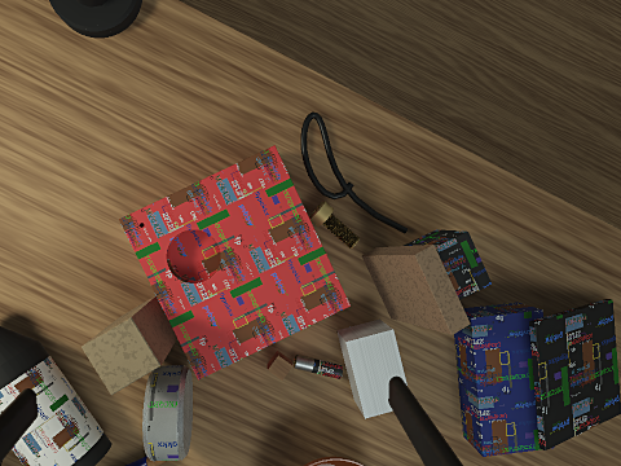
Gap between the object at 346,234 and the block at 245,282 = 0.4 cm
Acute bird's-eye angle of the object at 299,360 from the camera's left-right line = 14 deg
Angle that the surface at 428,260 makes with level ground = 11 deg
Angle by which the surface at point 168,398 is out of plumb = 52 deg
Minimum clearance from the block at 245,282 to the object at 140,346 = 0.6 cm
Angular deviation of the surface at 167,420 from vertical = 77 deg
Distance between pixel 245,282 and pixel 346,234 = 11.7 cm
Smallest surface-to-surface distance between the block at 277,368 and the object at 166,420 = 7.8 cm
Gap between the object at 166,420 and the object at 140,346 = 1.2 cm
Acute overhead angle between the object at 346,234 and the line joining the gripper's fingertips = 42 deg
